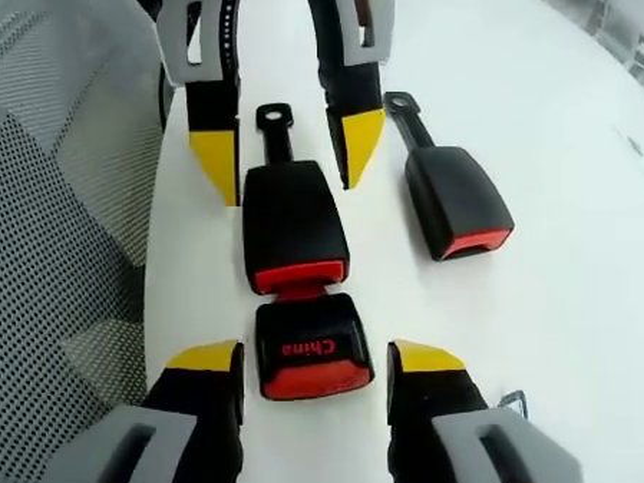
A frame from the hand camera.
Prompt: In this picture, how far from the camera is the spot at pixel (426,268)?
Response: 17.5 cm

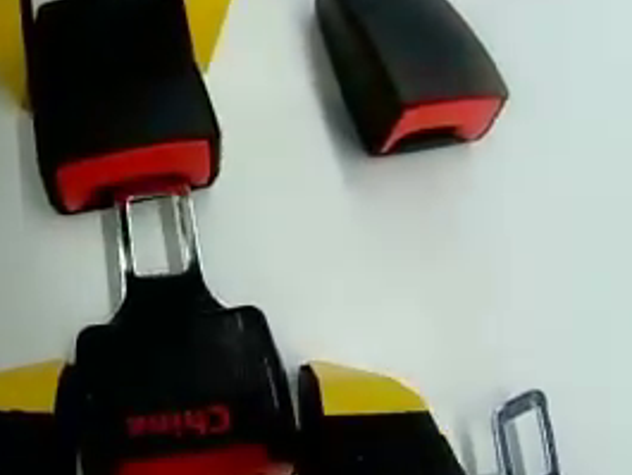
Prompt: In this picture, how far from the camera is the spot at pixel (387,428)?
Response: 9.0 cm

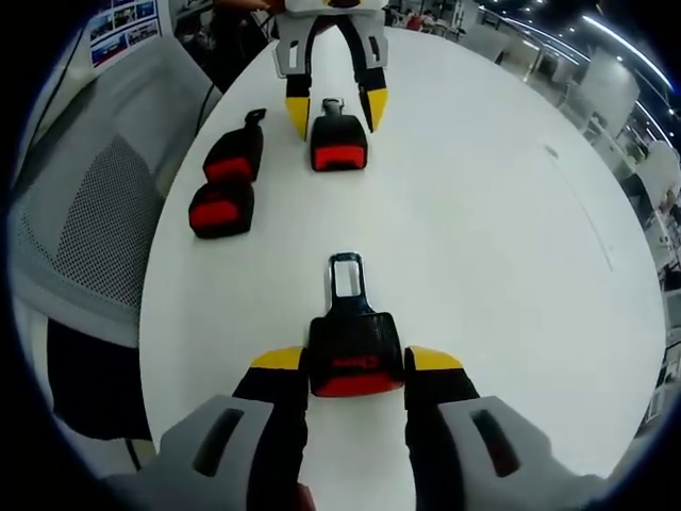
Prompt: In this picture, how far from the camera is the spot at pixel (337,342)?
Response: 11.6 cm

